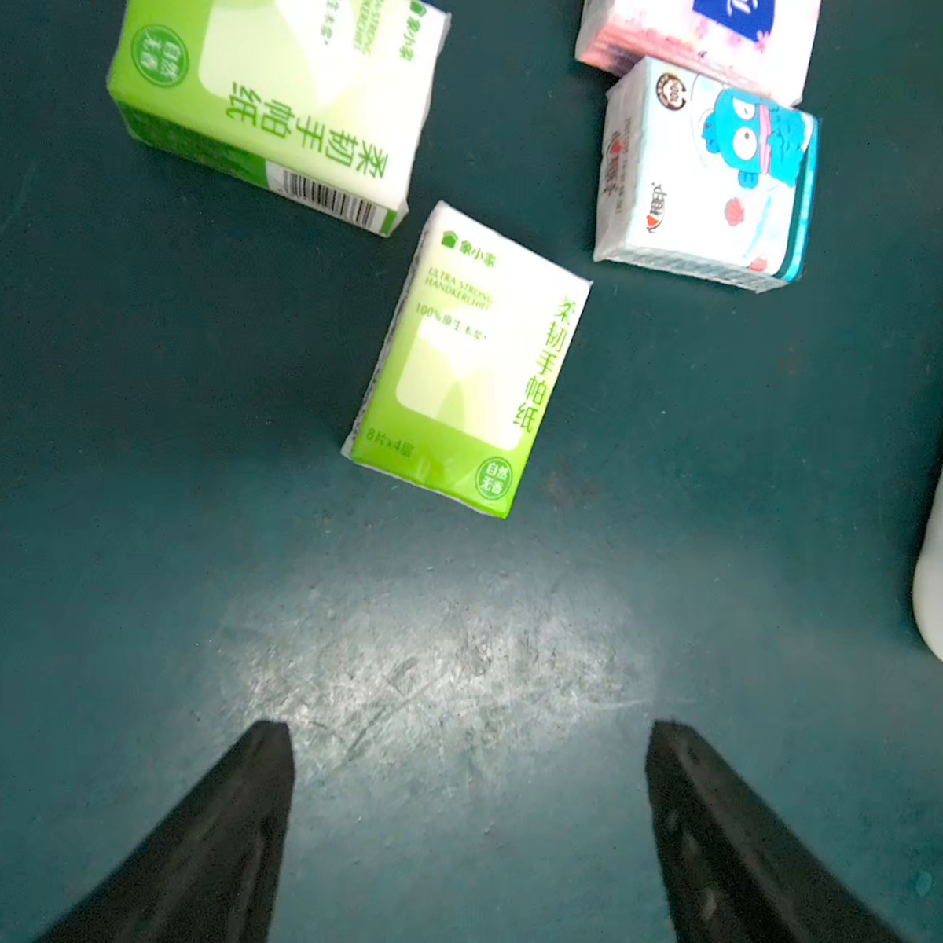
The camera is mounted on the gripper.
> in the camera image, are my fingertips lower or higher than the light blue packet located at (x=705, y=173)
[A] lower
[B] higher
[A] lower
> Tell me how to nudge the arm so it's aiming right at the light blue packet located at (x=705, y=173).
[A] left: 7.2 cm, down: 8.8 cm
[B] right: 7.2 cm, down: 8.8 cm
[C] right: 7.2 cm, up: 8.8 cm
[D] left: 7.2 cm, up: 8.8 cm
[C] right: 7.2 cm, up: 8.8 cm
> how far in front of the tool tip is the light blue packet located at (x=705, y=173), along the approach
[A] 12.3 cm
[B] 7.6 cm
[A] 12.3 cm
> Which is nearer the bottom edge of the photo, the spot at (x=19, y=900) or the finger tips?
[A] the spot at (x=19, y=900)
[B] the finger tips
[A] the spot at (x=19, y=900)
